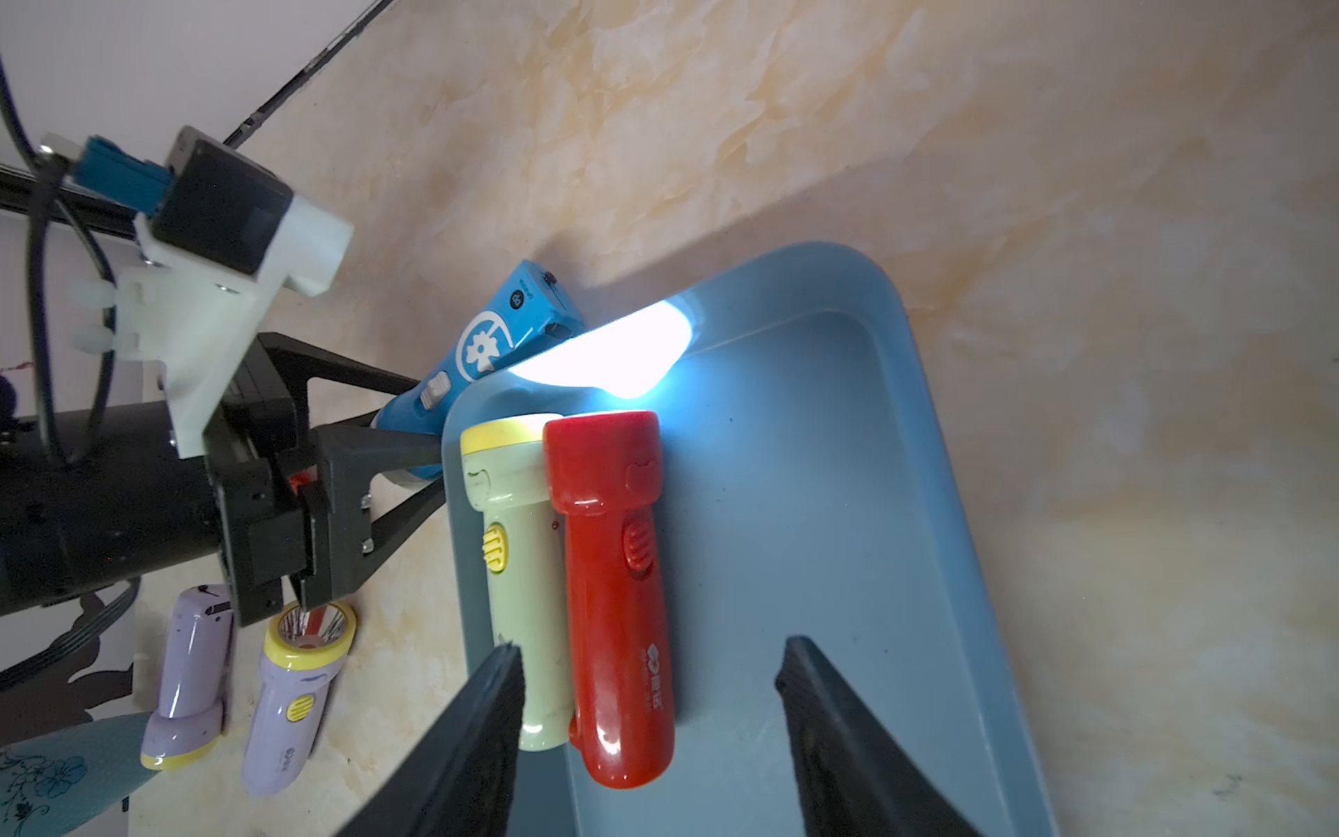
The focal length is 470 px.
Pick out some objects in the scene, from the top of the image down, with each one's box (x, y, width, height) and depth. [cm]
1. blue-gray plastic tray: [443, 243, 611, 594], 17.2 cm
2. red flashlight: [544, 411, 130, 378], 16.9 cm
3. pale green flashlight: [461, 414, 114, 337], 18.7 cm
4. purple flashlight: [141, 585, 92, 186], 36.7 cm
5. purple flashlight: [243, 603, 113, 193], 27.3 cm

